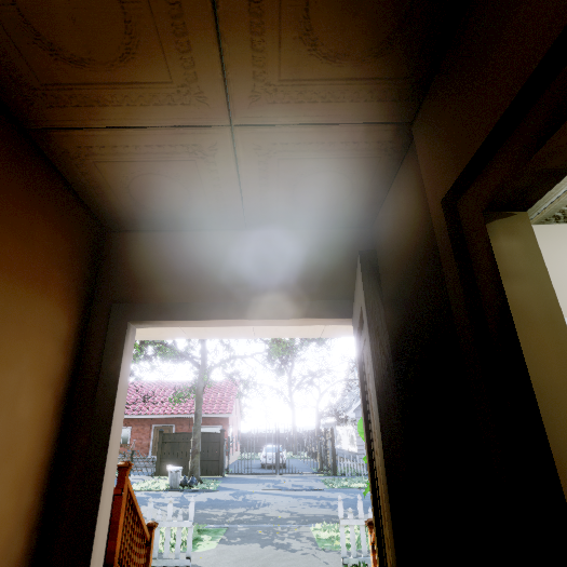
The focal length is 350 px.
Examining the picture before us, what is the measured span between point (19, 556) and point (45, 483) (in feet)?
0.99

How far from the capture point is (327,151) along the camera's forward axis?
1.84 meters

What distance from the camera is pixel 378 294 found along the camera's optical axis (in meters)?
1.31

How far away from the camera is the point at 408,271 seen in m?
1.84

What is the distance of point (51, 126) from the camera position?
1628mm

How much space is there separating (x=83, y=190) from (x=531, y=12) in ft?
7.10

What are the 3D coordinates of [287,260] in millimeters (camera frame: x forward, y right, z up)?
(2391, 26, 155)

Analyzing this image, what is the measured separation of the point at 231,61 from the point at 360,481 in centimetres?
2020

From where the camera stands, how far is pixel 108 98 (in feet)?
4.95

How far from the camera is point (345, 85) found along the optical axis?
150cm

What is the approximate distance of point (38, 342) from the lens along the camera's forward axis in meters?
1.70

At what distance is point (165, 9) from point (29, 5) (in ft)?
1.52

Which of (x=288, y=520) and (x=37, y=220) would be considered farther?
(x=288, y=520)

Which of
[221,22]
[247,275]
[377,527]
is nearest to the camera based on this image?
[221,22]

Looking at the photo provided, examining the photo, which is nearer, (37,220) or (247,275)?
(37,220)

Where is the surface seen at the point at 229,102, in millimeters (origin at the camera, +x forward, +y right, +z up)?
(1548, -243, 807)

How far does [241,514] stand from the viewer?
11235 mm

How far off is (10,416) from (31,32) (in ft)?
5.14

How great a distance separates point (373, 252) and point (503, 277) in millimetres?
446

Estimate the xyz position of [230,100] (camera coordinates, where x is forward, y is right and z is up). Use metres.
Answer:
(1.54, -0.24, 0.81)

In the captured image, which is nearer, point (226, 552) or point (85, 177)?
point (85, 177)

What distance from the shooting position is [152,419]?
26358 millimetres

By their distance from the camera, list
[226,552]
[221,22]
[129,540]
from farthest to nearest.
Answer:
1. [226,552]
2. [129,540]
3. [221,22]
